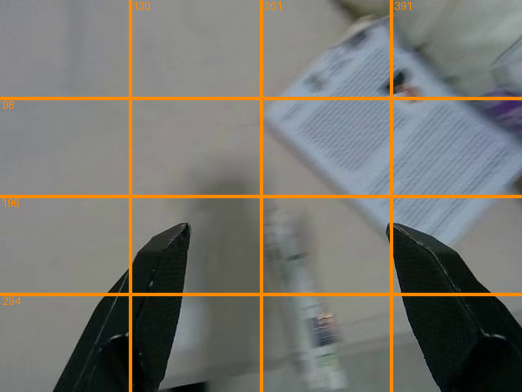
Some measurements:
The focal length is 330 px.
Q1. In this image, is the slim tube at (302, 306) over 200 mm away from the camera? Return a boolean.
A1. True

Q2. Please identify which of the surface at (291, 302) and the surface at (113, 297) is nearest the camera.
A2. The surface at (113, 297)

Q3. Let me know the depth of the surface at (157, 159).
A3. 299 mm

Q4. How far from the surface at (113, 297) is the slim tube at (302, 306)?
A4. 232 mm

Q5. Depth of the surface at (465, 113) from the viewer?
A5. 289 mm

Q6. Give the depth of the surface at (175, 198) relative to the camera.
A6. 294 mm

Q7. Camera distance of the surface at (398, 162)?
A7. 295 mm

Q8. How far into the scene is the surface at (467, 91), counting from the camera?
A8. 261 mm

